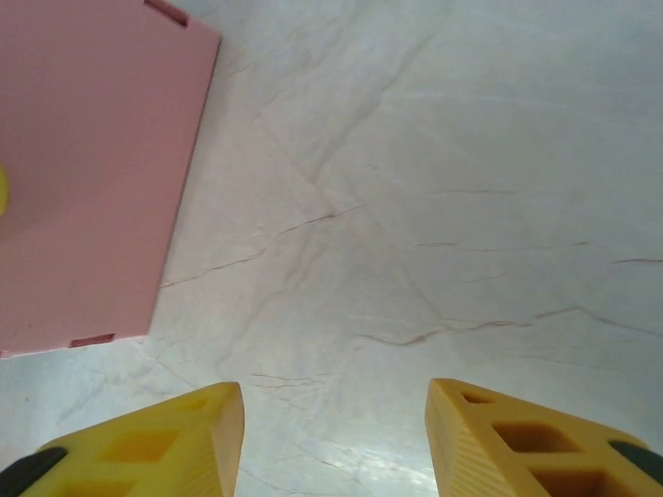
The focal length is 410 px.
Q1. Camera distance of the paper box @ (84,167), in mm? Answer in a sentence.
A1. The paper box @ (84,167) is at a depth of 157 mm.

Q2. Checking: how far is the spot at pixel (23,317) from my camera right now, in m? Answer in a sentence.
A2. Relative to the camera, the spot at pixel (23,317) sits at a depth of 0.156 m.

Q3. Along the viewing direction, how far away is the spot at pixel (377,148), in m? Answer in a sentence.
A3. The spot at pixel (377,148) lies at roughly 0.143 m from the camera.

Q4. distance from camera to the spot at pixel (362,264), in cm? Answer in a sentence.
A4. The camera sees the spot at pixel (362,264) at a depth of 14.5 cm.

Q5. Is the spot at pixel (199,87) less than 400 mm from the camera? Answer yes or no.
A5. yes

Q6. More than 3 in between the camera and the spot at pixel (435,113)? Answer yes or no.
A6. yes

